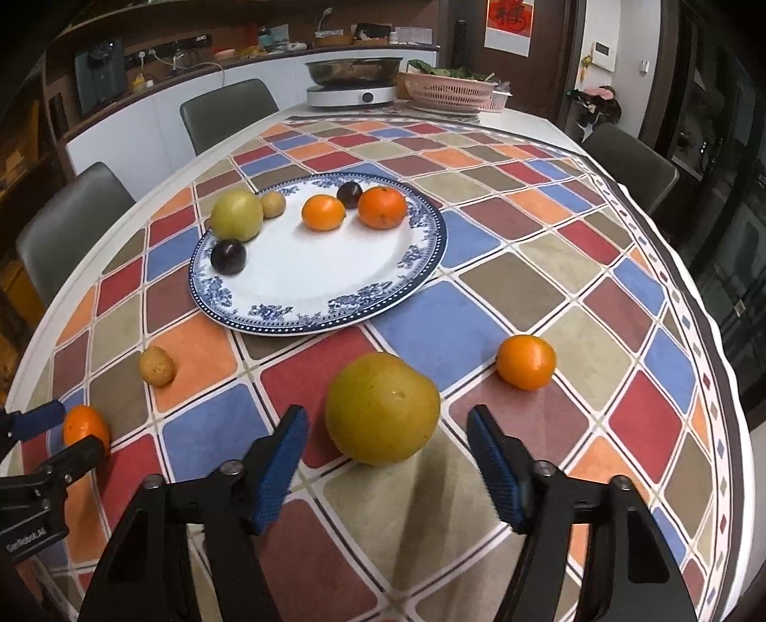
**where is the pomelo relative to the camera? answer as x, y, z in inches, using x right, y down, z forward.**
-0.1, 1.2, 4.2

